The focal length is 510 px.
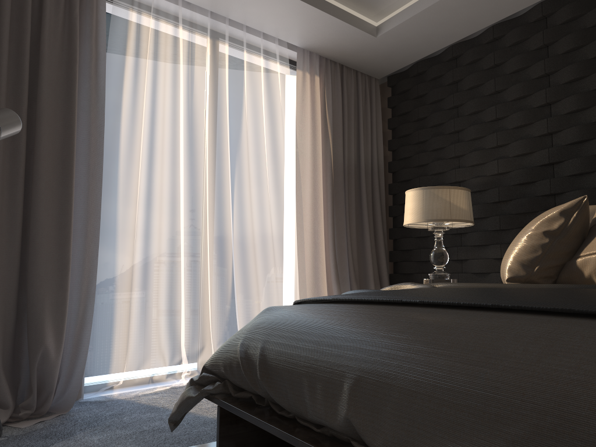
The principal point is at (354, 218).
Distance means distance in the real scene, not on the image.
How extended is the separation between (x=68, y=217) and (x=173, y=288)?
0.77 m

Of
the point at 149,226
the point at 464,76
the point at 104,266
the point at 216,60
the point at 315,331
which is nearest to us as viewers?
the point at 315,331

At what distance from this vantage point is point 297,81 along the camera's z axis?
4.08 meters

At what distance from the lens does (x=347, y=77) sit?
4520 mm

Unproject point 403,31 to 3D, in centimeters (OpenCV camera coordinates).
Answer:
(37, -140, 383)

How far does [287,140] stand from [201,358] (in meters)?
1.74

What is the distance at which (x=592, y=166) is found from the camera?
3.06m

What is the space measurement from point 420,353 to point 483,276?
2.70m

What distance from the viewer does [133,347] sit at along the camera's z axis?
3070 mm

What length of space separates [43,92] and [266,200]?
61.3 inches

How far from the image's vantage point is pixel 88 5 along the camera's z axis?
2.94 metres

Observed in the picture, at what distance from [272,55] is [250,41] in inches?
7.7

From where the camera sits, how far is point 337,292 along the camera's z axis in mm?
3987

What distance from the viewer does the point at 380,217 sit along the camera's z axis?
4.52 metres

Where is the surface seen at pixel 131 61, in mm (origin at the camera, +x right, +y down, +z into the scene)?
(-1376, -972, 3168)

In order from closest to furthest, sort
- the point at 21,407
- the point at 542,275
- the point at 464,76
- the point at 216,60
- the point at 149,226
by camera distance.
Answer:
the point at 542,275 < the point at 21,407 < the point at 149,226 < the point at 216,60 < the point at 464,76

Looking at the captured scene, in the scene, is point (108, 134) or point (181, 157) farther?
point (181, 157)

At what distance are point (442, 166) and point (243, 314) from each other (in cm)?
189

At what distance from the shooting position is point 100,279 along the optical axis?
9.59ft

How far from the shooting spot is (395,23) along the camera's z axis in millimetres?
3764

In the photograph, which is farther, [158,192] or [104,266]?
[158,192]

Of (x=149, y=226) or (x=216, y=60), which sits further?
(x=216, y=60)

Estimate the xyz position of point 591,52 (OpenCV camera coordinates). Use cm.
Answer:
(145, -101, 312)
